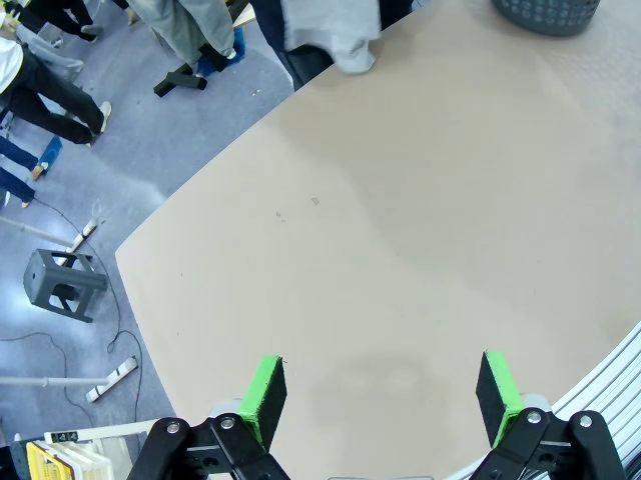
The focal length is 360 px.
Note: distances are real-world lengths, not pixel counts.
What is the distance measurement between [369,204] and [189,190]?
12.21 inches

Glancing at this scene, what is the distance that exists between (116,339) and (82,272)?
0.417 meters

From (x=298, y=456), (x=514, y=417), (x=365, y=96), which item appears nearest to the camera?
(x=514, y=417)

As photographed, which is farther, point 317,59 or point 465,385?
point 317,59

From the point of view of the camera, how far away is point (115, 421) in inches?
63.39

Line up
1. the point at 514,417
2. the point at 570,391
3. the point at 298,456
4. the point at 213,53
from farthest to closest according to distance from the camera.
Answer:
the point at 213,53 > the point at 298,456 > the point at 570,391 > the point at 514,417

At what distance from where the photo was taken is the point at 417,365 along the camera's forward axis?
408 mm

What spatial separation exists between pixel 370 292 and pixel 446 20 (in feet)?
1.519

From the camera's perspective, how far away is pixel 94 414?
167.4cm

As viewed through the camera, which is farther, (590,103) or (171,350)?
(171,350)

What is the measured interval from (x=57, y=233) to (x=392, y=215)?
2603 millimetres

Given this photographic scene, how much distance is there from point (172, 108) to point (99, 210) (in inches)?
31.02

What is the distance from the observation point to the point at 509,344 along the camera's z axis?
14.81 inches

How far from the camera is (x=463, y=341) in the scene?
1.301 feet

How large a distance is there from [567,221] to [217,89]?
1915 mm

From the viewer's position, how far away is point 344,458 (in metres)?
0.409

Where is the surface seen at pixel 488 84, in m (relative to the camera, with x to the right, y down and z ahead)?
(0.245, -0.234, 0.452)

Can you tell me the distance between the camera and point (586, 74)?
40.1cm

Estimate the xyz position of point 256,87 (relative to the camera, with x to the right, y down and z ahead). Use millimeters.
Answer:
(-327, -822, 1750)

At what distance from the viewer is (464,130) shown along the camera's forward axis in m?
0.452

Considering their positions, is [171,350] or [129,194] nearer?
[171,350]

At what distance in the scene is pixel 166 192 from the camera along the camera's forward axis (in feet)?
5.905

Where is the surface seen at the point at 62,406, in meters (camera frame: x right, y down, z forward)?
(-1.698, 1.067, 1.791)
